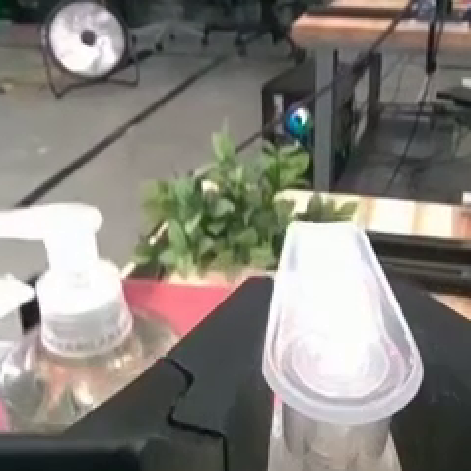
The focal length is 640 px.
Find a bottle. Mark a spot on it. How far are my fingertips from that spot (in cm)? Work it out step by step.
Where the fingertips would meet: at (329, 310), depth ≈ 11.0 cm
Bottle: at (341, 363), depth ≈ 8.2 cm
Forward = object depth - fingertip depth = 8.2 - 11.0 = -2.8 cm
Right of the fingertips ≈ -0.1 cm
Down from the fingertips ≈ 0.2 cm
Distance = √(forward² + right² + down²) = √((-2.8)² + (-0.1)² + 0.2²) = 2.8 cm
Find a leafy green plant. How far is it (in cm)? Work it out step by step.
Position in the image: (219, 211)
Opposite edges: (209, 271), (233, 145)
Size in the image = √((233 - 209)² + (271 - 145)²) = 128 px
Physical size ≈ 9.3 cm
Distance = focal length · physical size / size in the image = 640 · 9.3 / 128 = 46.5 cm
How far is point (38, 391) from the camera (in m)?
0.185
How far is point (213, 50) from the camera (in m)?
4.023
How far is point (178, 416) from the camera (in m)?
0.062
